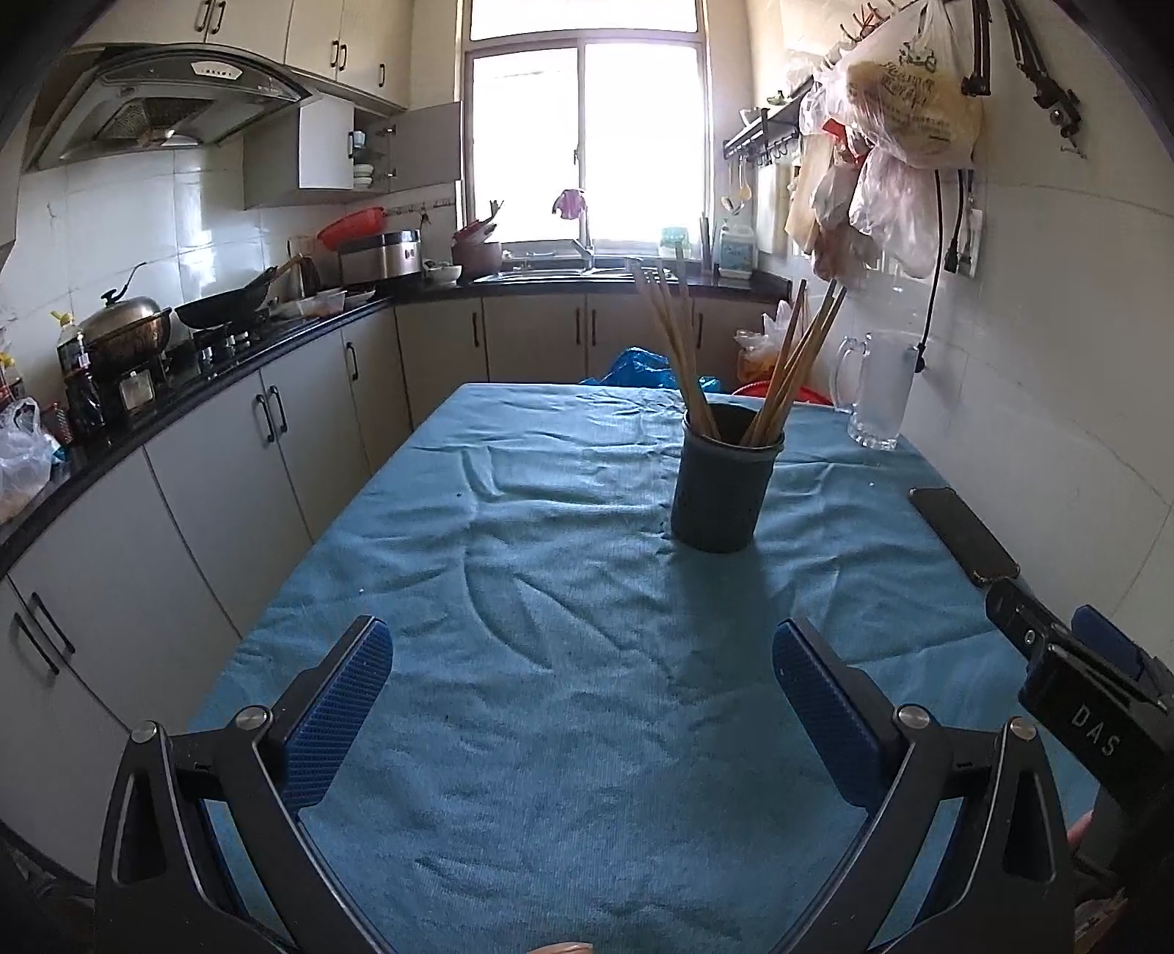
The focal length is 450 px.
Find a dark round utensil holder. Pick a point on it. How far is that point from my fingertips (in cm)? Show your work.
Where the fingertips would meet: at (582, 606), depth ~ 13.1 cm
Dark round utensil holder: at (723, 478), depth ~ 32.1 cm
Forward = object depth - fingertip depth = 32.1 - 13.1 = 19.0 cm
Right of the fingertips ~ 10.3 cm
Down from the fingertips ~ -4.2 cm
Distance = sqrt(forward**2 + right**2 + down**2) = sqrt(19.0**2 + 10.3**2 + (-4.2)**2) = 22.0 cm
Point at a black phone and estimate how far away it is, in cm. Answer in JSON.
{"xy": [963, 538], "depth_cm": 34.9}
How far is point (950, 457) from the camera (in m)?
0.580
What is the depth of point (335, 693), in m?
0.077
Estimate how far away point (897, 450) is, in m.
0.525
